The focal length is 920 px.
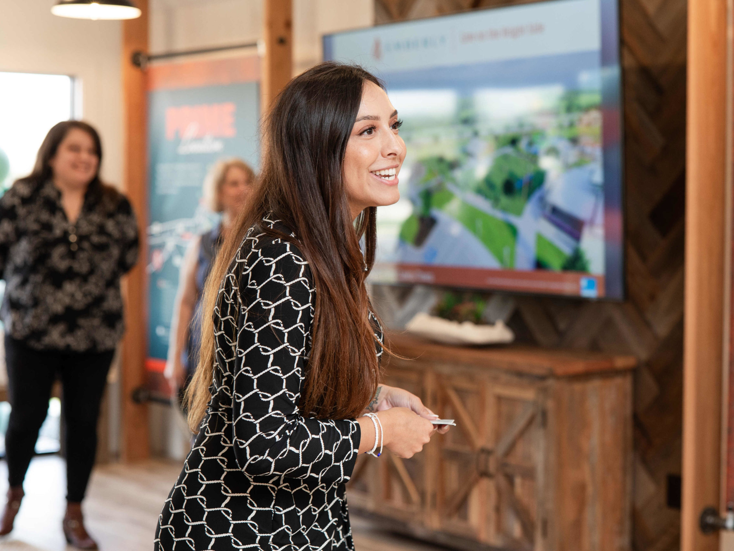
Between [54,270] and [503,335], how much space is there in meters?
1.89

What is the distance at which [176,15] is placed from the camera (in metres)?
5.84

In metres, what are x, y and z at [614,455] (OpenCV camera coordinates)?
(1.00, 0.73, 3.71)

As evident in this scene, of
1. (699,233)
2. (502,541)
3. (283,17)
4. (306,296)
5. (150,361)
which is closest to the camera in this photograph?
(306,296)

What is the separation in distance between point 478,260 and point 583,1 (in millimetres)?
1180

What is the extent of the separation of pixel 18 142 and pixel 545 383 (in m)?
3.62

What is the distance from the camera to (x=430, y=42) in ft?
13.8

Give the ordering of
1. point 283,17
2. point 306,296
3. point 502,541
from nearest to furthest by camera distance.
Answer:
1. point 306,296
2. point 502,541
3. point 283,17

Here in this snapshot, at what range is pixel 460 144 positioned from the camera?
4.13m

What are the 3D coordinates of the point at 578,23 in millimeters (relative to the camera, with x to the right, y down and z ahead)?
(830, -988, 3618)

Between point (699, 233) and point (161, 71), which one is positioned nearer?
point (699, 233)

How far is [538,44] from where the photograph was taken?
149 inches

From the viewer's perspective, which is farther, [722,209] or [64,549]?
[64,549]

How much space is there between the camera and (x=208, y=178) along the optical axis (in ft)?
14.5

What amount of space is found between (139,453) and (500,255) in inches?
112

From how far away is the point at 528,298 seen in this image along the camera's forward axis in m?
4.18

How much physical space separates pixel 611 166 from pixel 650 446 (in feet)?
3.78

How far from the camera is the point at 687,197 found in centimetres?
307

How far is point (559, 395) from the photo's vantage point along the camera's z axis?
3.48 m

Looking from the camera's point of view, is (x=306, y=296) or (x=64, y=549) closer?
(x=306, y=296)

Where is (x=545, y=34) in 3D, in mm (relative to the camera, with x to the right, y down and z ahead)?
(726, -982, 3750)

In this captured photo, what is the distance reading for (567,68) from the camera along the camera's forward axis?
3.68 m

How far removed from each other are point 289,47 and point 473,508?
99.1 inches
